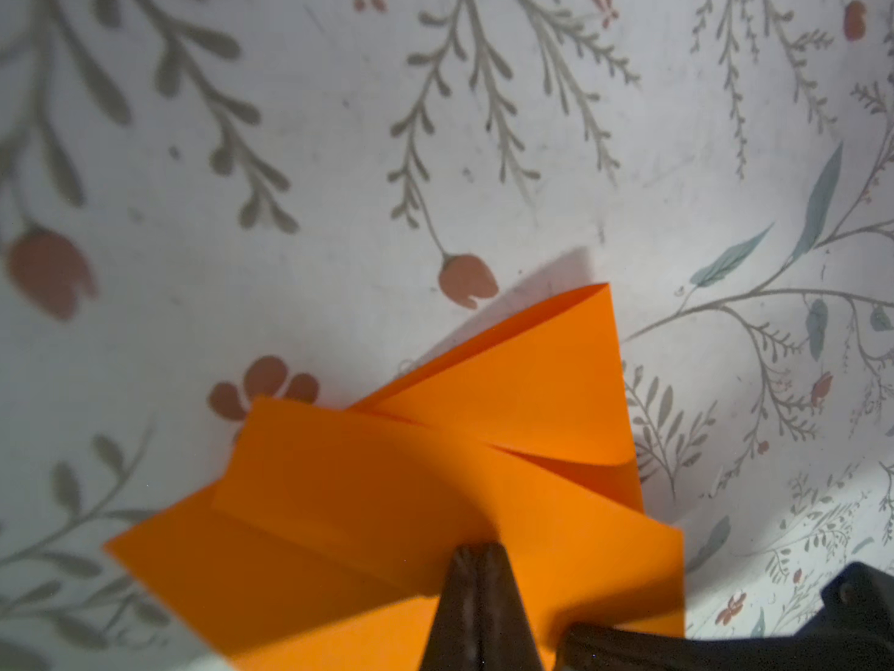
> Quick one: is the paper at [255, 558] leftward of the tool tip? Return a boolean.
true
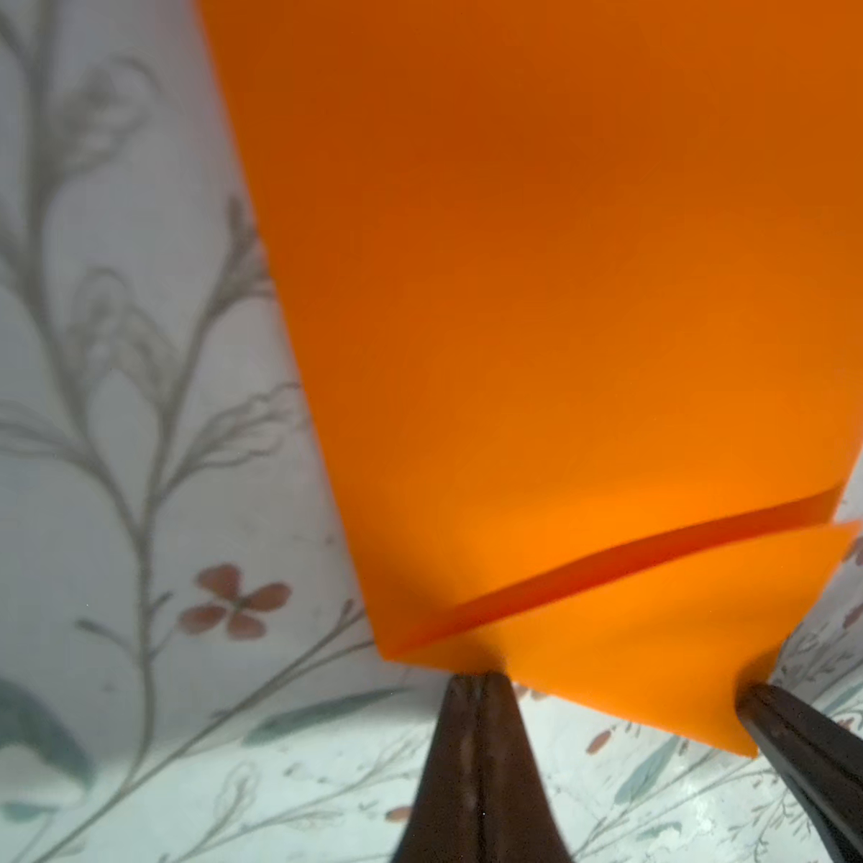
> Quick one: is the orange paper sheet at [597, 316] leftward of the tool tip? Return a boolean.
false
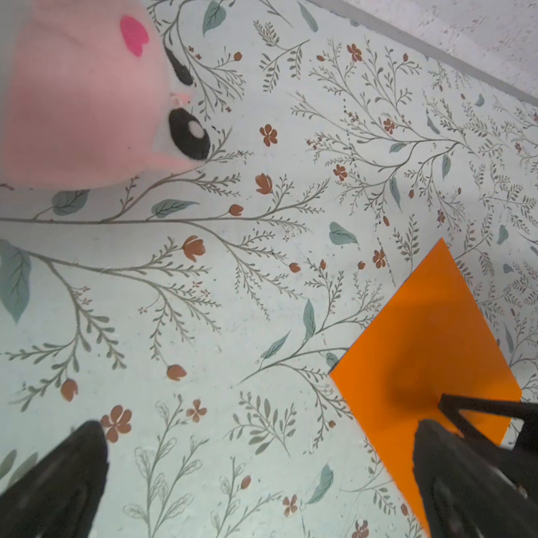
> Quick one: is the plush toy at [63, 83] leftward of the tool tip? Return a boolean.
true
